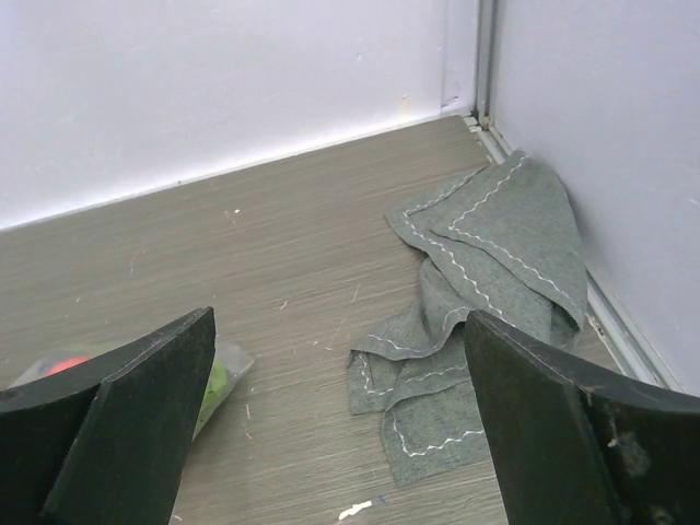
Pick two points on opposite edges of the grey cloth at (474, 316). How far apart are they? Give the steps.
Physical span ~ 28.4 cm
Endpoints: (348, 369), (584, 270)
Span in pixels = sqrt((584 - 348)**2 + (369 - 270)**2) = 256 px
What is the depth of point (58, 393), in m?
0.08
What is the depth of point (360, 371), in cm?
46.4
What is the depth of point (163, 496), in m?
0.11
